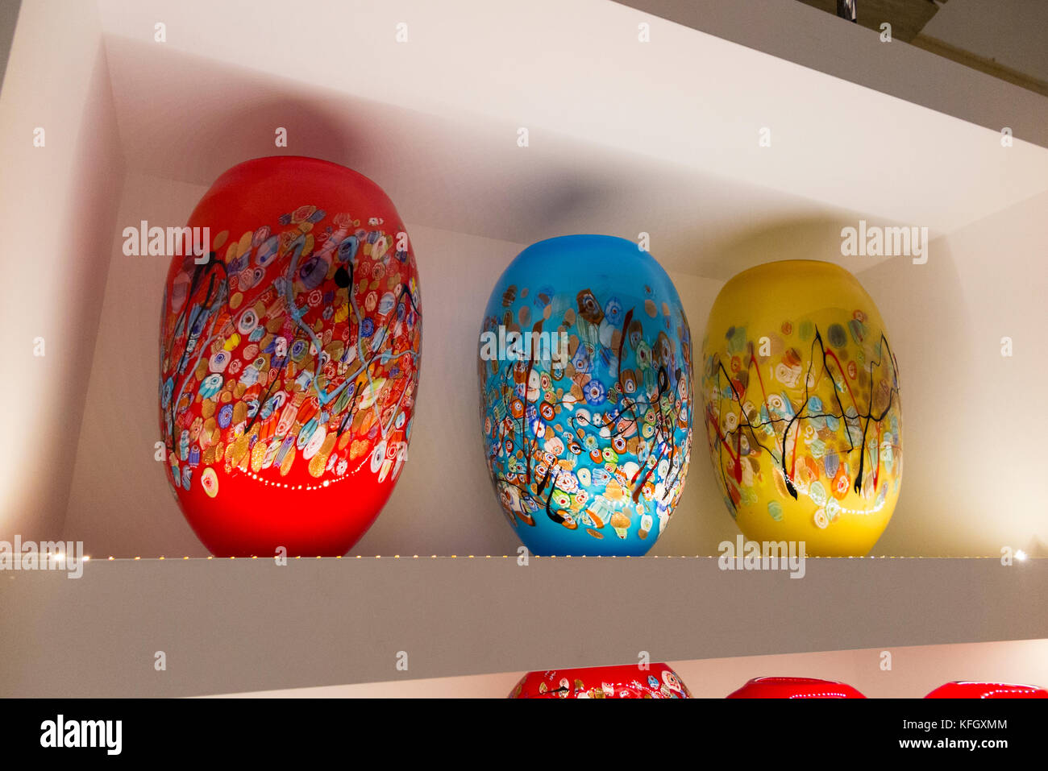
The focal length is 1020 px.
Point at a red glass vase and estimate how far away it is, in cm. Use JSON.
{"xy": [289, 360], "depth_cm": 79.6}
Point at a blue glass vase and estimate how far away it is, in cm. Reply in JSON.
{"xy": [585, 396], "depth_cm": 89.7}
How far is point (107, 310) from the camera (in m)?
0.949
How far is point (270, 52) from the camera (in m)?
0.853
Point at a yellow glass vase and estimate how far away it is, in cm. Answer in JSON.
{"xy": [803, 407], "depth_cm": 100.9}
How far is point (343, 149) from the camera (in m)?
0.975
